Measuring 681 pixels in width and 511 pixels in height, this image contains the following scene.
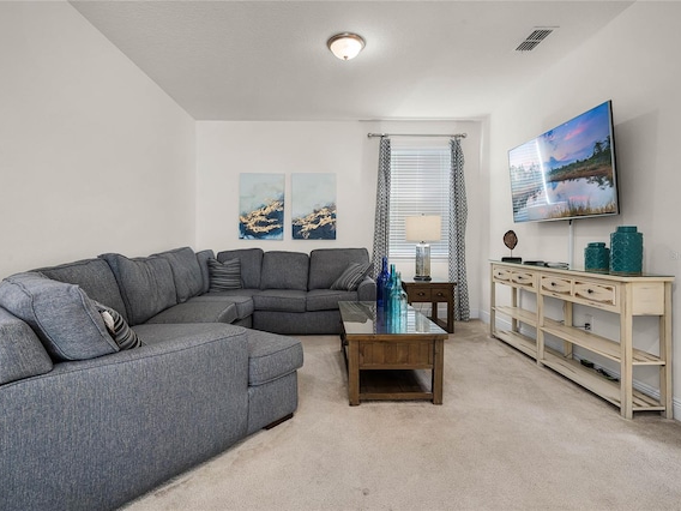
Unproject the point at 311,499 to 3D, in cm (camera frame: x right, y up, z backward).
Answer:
(-12, -97, -137)

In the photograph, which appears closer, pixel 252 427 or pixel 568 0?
pixel 252 427

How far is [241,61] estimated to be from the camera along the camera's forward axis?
9.95 ft

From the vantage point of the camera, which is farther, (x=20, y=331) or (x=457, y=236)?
(x=457, y=236)

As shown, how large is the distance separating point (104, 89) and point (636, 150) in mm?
3920

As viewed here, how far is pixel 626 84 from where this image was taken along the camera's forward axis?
2.48 m

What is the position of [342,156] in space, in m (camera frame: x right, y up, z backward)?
(0.02, 1.34, -4.68)

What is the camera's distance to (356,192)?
4.71 m

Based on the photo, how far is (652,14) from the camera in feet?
7.45

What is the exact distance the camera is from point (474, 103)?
4.08 meters

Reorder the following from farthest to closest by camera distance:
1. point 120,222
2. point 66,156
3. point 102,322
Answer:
point 120,222 → point 66,156 → point 102,322

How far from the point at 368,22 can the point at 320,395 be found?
265 cm

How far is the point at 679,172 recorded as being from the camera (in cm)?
212

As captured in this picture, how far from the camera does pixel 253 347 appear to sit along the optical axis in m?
1.89

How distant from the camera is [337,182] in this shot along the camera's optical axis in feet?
15.4

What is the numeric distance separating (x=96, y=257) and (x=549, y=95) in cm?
414

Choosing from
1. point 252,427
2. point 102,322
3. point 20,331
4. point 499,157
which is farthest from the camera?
point 499,157

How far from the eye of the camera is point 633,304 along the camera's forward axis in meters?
2.08

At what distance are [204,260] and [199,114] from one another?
6.28ft

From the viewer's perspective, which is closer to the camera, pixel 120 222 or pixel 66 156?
pixel 66 156

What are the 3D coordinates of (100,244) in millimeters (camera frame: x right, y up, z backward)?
(-1872, 89, -2620)

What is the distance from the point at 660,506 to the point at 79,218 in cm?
348

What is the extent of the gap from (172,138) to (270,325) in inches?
94.4
